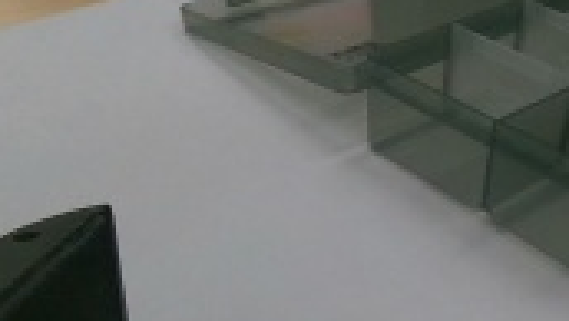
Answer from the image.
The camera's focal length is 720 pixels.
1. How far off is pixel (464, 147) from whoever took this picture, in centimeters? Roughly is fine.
25 centimeters.
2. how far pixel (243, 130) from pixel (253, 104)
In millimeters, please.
22 millimeters.
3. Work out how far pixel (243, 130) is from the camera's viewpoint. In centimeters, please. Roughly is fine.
31 centimeters.
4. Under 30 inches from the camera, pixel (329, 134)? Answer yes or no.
Yes.
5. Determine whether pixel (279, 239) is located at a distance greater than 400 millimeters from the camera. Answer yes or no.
No.
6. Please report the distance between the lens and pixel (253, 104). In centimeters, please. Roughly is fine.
33 centimeters.
